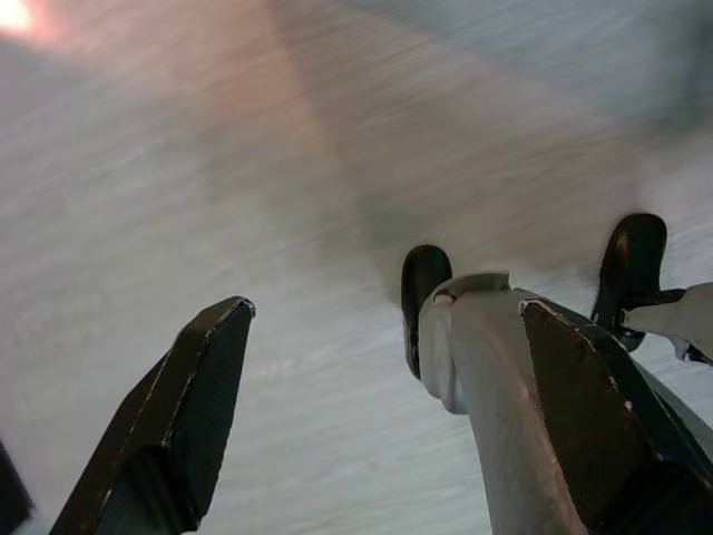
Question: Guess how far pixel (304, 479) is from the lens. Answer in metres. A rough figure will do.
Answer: 0.66 m

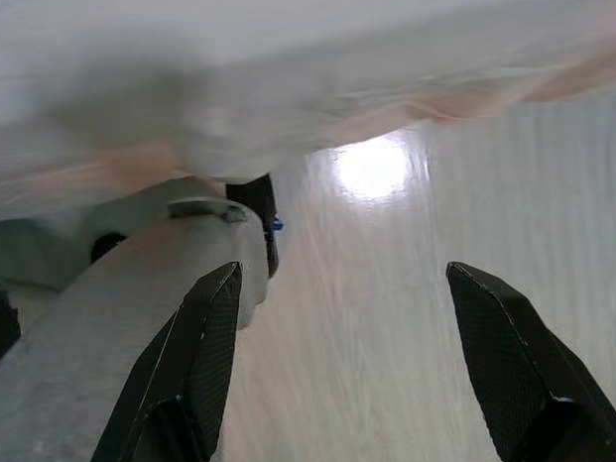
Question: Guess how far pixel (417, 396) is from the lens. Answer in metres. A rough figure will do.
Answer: 0.69 m

